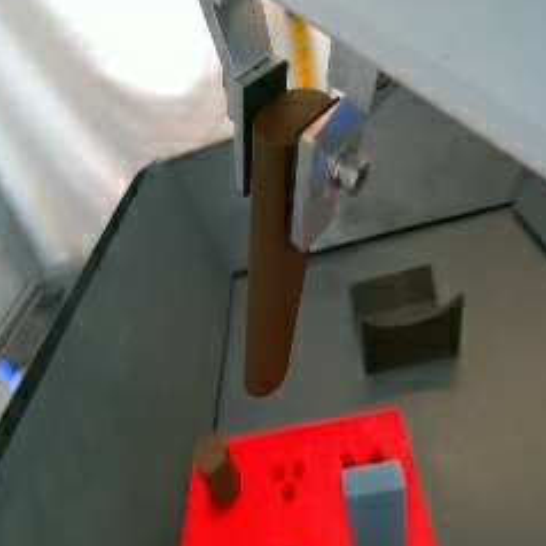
The surface at (x=494, y=342) and the surface at (x=542, y=313) sit about 7 cm from each other.
Of the surface at (x=485, y=225) and the surface at (x=487, y=489), nearest the camera position is the surface at (x=487, y=489).
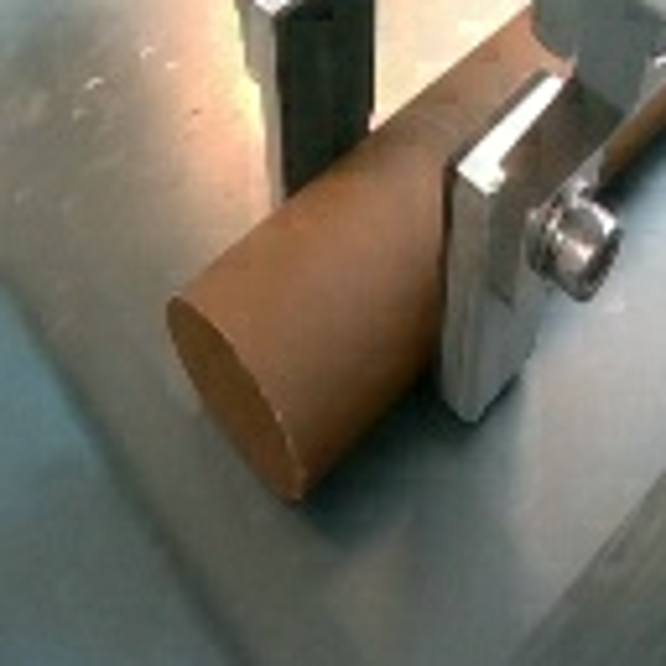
The surface at (x=413, y=13) and the surface at (x=319, y=559) sit about 11 cm from each other.
Of the surface at (x=392, y=439) and the surface at (x=91, y=658), nearest the camera position is the surface at (x=91, y=658).
